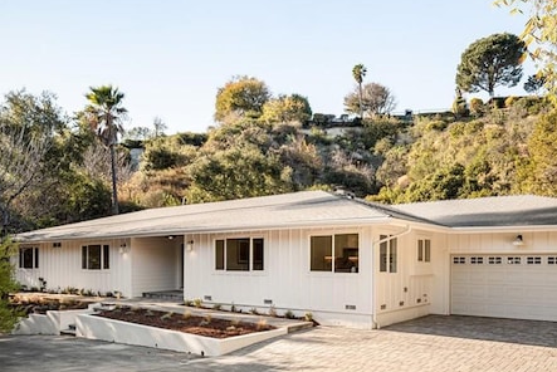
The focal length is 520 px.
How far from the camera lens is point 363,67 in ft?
171

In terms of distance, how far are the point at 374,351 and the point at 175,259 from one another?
10675 millimetres

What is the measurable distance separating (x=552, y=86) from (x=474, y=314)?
9.14 metres

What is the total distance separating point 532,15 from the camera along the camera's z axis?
4642 millimetres

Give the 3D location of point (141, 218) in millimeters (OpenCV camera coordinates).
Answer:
(-5151, 1200, 20195)

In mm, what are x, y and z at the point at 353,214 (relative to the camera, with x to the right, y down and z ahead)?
(1697, 632, 11672)

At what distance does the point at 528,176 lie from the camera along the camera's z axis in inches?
891

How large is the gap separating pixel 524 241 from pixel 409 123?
106ft

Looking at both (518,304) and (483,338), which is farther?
(518,304)

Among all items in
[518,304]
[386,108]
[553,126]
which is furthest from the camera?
[386,108]

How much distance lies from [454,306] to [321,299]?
4323 mm

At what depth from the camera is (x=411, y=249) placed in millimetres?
13118

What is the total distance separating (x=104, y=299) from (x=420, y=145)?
2620 centimetres

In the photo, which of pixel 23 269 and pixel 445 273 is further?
pixel 23 269

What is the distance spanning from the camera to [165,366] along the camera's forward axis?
352 inches

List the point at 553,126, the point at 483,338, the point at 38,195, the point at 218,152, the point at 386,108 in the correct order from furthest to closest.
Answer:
the point at 386,108 → the point at 218,152 → the point at 38,195 → the point at 553,126 → the point at 483,338

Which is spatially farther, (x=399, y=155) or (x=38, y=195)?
(x=399, y=155)

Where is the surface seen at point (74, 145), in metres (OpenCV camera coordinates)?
(-10.46, -2.12, 27.67)

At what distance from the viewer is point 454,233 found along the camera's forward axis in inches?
540

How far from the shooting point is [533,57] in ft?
17.7

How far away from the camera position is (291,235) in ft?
42.1

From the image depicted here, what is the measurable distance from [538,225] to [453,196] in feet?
51.8

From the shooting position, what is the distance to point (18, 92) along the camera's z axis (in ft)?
90.3
